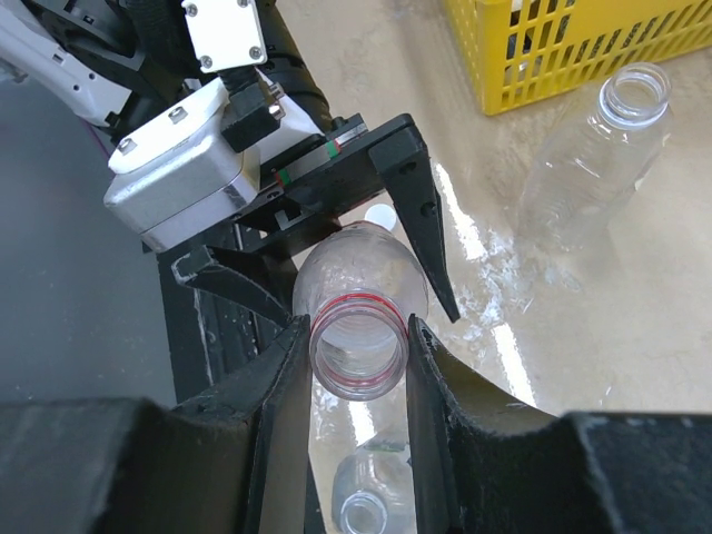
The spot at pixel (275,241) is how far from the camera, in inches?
About 8.6 in.
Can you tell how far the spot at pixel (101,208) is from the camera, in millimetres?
About 607 mm.
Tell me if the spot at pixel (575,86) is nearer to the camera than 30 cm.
Nope.
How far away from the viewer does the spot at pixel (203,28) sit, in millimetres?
About 120 mm.
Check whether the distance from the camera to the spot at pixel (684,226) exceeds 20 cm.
Yep.
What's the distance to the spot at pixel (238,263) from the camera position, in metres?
About 0.205 m.
